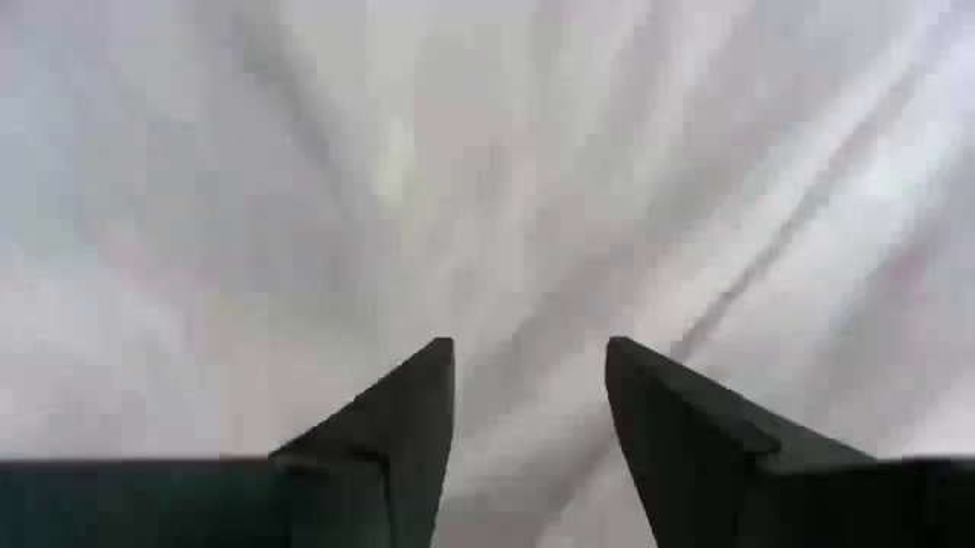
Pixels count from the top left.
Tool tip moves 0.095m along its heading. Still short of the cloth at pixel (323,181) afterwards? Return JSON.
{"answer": false}
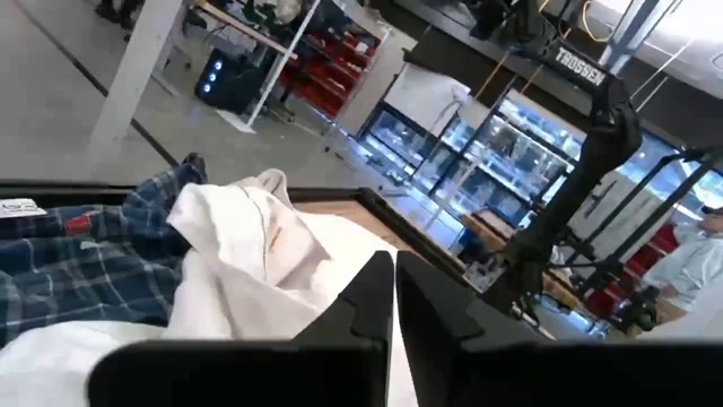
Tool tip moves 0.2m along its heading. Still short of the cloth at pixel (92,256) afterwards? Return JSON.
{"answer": false}
